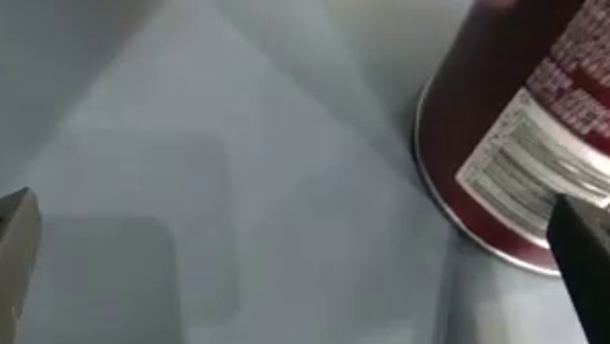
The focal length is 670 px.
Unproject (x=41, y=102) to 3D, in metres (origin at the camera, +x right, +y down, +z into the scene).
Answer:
(-0.063, -0.016, 0.156)

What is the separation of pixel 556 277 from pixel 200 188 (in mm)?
81

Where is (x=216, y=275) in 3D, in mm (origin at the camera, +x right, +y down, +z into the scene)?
(-19, 22, 140)

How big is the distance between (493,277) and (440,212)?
1.8 centimetres

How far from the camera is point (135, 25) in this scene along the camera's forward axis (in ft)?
0.556

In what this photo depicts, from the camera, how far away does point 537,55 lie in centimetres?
11.1

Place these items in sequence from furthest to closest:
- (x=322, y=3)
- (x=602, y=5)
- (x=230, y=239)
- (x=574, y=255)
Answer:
(x=322, y=3)
(x=230, y=239)
(x=574, y=255)
(x=602, y=5)

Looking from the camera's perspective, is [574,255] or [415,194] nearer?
[574,255]

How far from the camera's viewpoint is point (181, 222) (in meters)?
0.145

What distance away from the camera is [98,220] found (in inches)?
5.63

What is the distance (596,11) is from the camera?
0.325 feet

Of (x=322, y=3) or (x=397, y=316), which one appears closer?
(x=397, y=316)

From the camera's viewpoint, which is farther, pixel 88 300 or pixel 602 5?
pixel 88 300

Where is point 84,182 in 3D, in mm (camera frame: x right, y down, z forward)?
(-50, 2, 147)

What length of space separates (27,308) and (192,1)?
0.089 meters

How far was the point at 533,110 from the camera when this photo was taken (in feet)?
0.384

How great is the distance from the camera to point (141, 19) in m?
0.171

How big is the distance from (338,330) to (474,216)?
0.038m

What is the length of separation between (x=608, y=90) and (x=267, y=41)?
0.089 meters

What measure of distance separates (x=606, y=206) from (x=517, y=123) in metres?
0.022

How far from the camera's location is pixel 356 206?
0.151m

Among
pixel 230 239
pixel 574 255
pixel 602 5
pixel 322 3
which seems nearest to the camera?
pixel 602 5

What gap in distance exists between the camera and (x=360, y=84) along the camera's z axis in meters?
0.167
